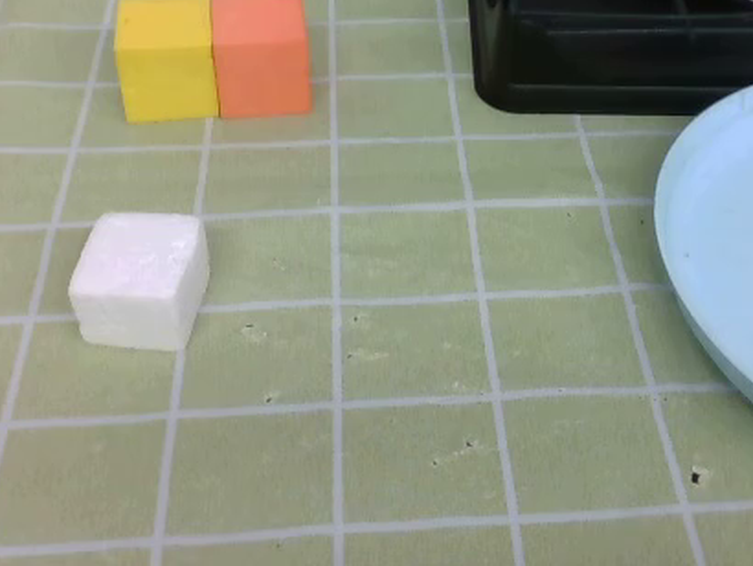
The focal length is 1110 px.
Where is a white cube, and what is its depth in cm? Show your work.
Position in the image: (138, 280)
Endpoints: (71, 273), (207, 286)
Size in the image = √((207 - 71)² + (286 - 273)²) = 137 px
Physical size ≈ 4.5 cm
Distance = focal length · physical size / size in the image = 1110 · 4.5 / 137 = 36.5 cm
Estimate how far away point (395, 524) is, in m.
0.320
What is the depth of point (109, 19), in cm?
51.8
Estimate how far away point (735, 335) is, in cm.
37.3
